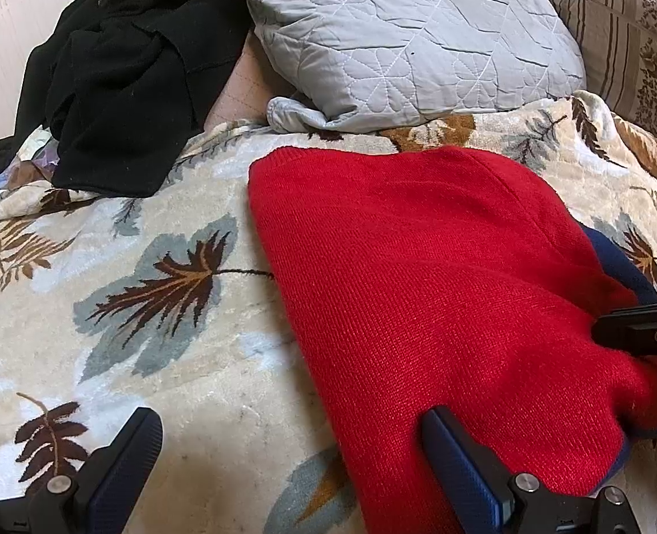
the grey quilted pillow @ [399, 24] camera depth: 34.2 centimeters.
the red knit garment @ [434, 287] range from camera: 13.8 centimeters.
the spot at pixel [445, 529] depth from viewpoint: 7.8 centimeters.
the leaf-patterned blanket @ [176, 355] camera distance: 18.7 centimeters.
